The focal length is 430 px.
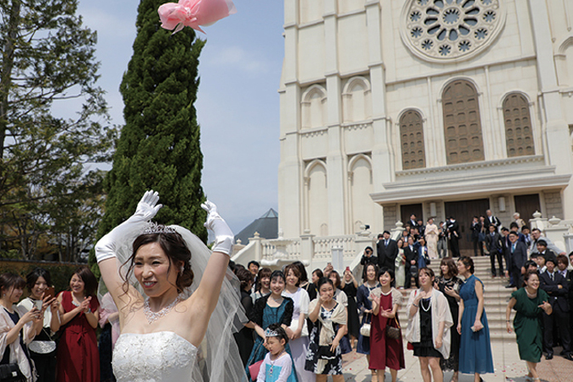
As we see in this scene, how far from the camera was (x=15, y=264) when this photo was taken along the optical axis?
45.1ft

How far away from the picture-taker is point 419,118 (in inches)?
860

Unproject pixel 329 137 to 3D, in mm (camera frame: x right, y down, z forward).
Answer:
(2310, -2905, 23083)

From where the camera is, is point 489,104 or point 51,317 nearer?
point 51,317

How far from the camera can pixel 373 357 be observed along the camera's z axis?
20.5ft

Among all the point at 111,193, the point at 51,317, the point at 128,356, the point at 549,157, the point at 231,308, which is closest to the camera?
the point at 128,356

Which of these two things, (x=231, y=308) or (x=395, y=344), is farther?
(x=395, y=344)

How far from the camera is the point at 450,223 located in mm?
15309

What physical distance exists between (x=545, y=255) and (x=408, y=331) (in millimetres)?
5704

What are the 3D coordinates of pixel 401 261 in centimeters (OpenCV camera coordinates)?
(349, 215, 1301)

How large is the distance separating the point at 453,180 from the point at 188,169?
13.3 m

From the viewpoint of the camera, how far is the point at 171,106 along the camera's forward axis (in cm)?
1017

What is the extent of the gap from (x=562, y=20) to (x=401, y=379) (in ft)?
64.1

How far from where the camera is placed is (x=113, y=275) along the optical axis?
2.38m

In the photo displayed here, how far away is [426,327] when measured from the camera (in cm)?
602

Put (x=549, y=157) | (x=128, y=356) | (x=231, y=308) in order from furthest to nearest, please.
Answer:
(x=549, y=157)
(x=231, y=308)
(x=128, y=356)

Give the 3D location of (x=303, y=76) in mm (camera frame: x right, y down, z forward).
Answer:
(993, -6570, 24455)

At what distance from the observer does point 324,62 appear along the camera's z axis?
2407 centimetres

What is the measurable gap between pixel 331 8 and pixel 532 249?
688 inches

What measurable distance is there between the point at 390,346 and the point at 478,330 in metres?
1.33

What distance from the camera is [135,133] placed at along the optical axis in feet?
32.9

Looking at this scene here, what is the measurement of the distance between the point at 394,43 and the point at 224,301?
2292cm

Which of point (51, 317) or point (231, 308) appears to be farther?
point (51, 317)
